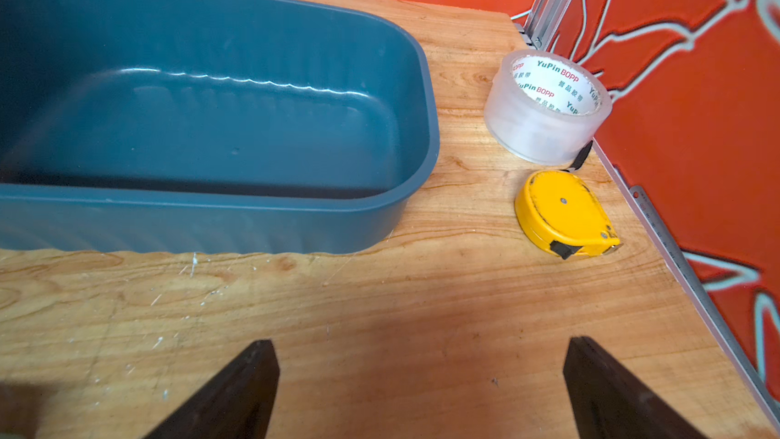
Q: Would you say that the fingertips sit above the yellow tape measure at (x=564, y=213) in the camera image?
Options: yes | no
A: no
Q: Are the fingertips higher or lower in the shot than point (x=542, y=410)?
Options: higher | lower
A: higher
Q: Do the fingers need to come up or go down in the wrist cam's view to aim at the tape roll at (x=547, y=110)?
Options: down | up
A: up
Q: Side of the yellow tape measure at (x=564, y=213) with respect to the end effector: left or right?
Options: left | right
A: right
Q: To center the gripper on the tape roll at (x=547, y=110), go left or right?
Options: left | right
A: right
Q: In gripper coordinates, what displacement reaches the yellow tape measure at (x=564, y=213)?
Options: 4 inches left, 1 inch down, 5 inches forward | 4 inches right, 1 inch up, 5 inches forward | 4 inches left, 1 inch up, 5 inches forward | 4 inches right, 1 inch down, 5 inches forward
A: 4 inches right, 1 inch down, 5 inches forward
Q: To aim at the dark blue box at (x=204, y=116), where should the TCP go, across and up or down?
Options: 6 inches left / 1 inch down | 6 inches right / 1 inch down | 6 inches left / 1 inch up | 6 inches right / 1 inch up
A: 6 inches left / 1 inch up
